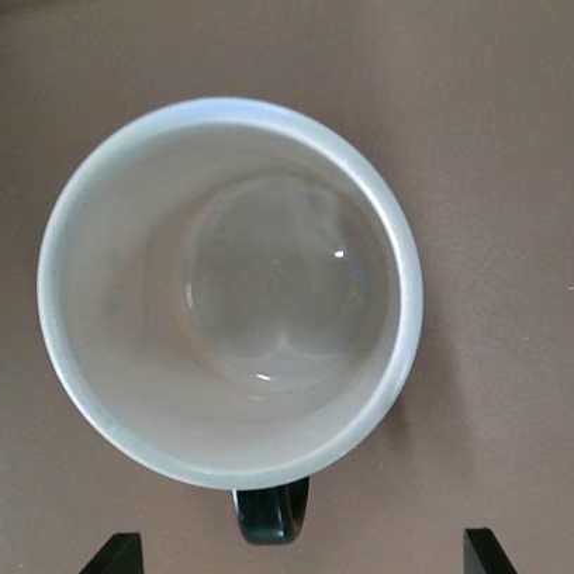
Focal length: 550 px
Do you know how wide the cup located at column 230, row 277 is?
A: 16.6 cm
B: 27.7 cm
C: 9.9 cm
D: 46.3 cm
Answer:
C
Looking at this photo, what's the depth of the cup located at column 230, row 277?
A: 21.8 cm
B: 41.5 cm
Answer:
A
